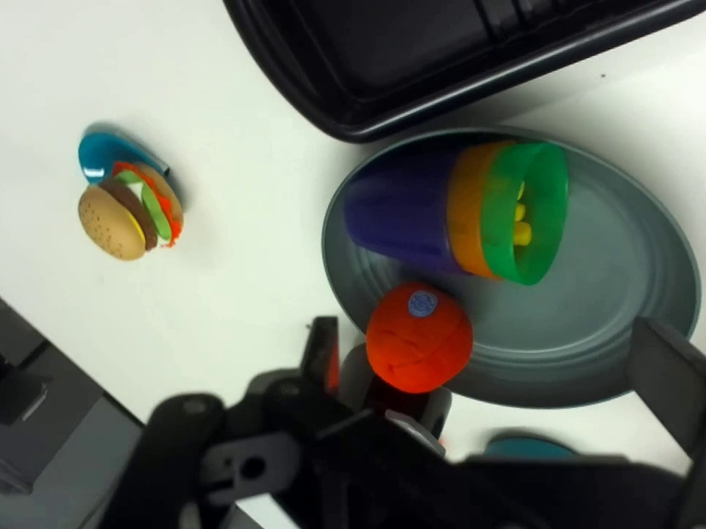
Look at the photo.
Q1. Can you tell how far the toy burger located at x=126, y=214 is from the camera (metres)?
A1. 0.437 metres

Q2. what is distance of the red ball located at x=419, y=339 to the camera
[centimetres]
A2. 38.3 centimetres

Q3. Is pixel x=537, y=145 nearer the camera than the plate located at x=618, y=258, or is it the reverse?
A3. pixel x=537, y=145

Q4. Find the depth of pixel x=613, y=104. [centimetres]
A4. 29.0 centimetres

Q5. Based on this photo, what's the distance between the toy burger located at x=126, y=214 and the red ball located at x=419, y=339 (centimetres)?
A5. 25.1 centimetres

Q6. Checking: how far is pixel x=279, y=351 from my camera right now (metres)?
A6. 0.604 metres

